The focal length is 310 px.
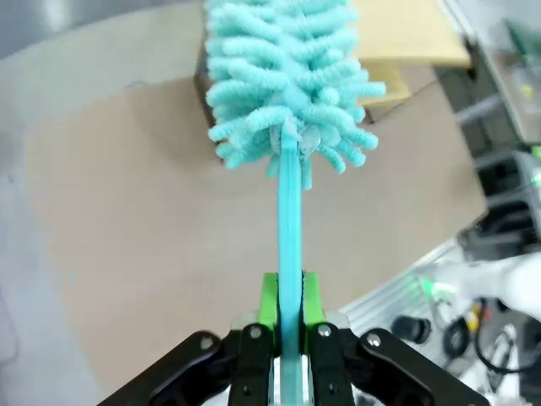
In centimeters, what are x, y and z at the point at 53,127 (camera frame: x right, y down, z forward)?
(-45.6, -16.7, 51.2)

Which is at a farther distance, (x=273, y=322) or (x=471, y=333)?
(x=471, y=333)

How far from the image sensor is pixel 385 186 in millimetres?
733

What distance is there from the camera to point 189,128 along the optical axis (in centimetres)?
60.5

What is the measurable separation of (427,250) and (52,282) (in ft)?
2.90

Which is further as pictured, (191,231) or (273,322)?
(191,231)

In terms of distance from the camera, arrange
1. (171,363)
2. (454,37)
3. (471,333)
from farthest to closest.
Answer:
(471,333), (454,37), (171,363)

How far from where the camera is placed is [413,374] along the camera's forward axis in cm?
8.1

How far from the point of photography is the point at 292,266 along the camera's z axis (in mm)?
125

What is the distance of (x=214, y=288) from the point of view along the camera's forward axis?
0.57 m

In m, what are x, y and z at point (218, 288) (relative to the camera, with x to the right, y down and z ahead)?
(-0.102, 0.157, 0.574)

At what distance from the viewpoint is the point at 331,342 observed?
100 millimetres

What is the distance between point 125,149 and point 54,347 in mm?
443

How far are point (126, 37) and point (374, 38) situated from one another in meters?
0.58

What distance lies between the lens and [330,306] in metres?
0.64

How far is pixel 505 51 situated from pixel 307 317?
89.89 inches

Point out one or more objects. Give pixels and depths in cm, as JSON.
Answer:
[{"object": "shelf", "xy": [406, 35], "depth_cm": 37.5}]

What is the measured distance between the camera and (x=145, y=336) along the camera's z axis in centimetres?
51.6
